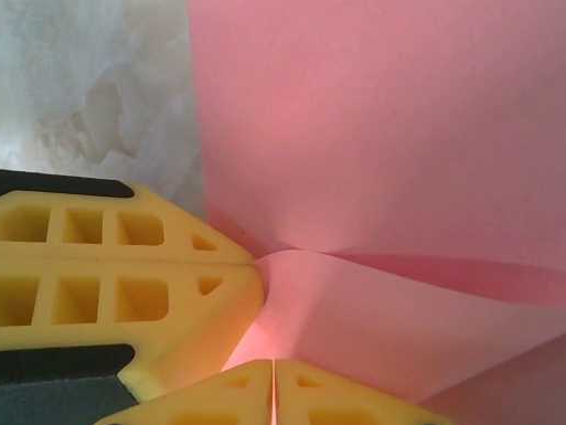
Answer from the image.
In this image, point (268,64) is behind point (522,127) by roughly 2.9 cm.
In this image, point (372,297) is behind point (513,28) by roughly 2.1 cm.
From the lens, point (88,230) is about 9.5 cm away.
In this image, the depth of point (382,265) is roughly 8.4 cm.
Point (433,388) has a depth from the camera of 7.7 cm.
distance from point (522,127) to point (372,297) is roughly 3.9 cm
